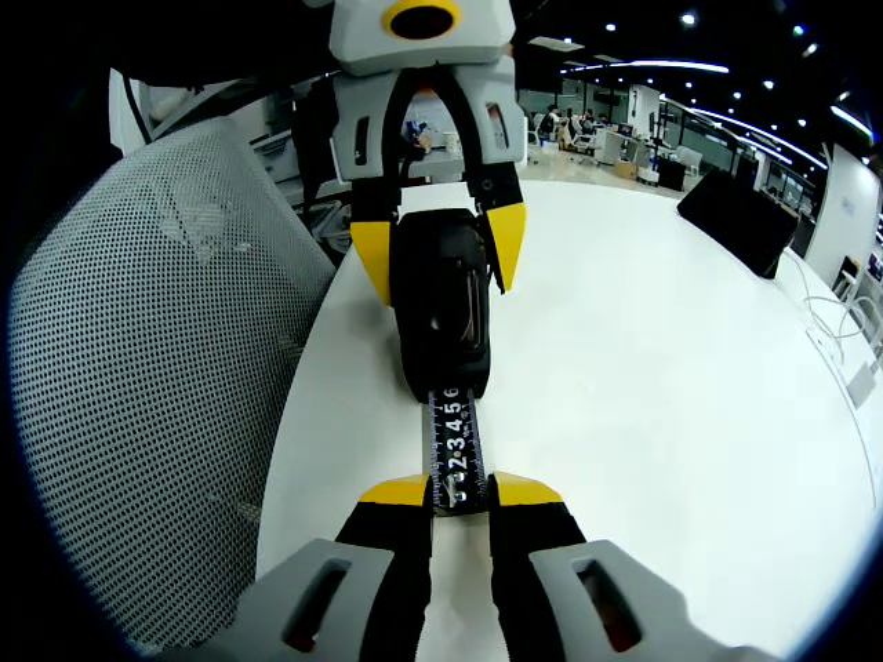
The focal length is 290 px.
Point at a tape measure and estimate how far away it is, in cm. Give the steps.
Location: (455, 451)
Edges: (430, 453), (480, 449)
Apparent size = sqrt((480 - 430)^2 + (453 - 449)^2) = 50 px
Real size: about 2.2 cm
Depth = focal length * real size / apparent size = 290 * 2.2 / 50 = 12.8 cm
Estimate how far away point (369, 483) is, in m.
0.126
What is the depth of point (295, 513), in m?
0.112
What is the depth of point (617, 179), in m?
2.916
